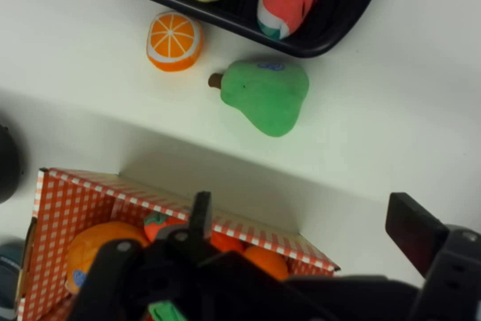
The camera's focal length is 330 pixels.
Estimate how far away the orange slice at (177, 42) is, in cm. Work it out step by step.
True span ~ 5.2 cm
Endpoints: (147, 39), (203, 45)
Apparent span = sqrt((203 - 147)**2 + (45 - 39)**2) = 56 px
Depth = focal length * true span / apparent span = 330 * 5.2 / 56 = 30.6 cm
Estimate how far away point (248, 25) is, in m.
0.302
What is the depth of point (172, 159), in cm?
36.5
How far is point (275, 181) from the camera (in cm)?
35.1
